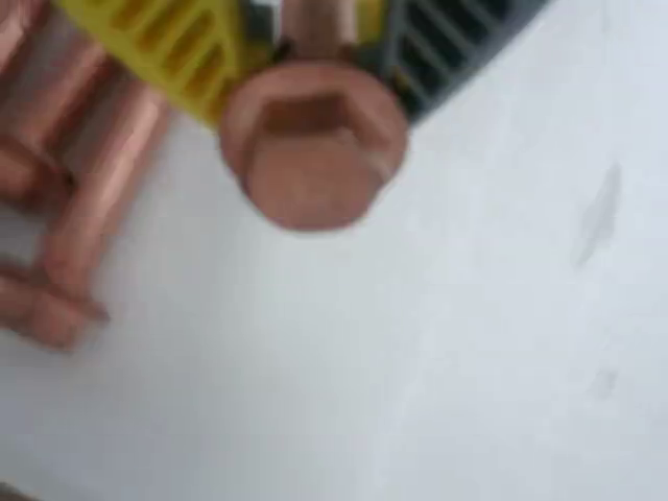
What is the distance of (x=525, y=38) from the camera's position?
154 mm

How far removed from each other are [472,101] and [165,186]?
10.8 centimetres

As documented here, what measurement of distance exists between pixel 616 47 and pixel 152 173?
160 mm

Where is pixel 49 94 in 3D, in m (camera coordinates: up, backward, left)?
(0.048, -0.152, 0.087)

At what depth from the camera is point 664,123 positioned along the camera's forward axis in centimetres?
16.1

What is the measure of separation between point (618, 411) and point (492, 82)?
0.13 metres

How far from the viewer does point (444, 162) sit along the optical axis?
0.16 m

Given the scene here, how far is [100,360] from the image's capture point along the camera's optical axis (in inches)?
7.01

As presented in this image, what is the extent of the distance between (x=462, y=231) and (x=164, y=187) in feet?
0.35

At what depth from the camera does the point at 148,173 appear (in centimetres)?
16.5

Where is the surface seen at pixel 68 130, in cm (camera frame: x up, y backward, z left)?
(3.7, -15.7, 8.4)

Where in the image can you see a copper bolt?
(313, 146)

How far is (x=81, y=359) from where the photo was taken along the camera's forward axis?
17.8 centimetres

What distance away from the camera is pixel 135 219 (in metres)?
0.17

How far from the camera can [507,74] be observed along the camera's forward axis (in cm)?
15.7
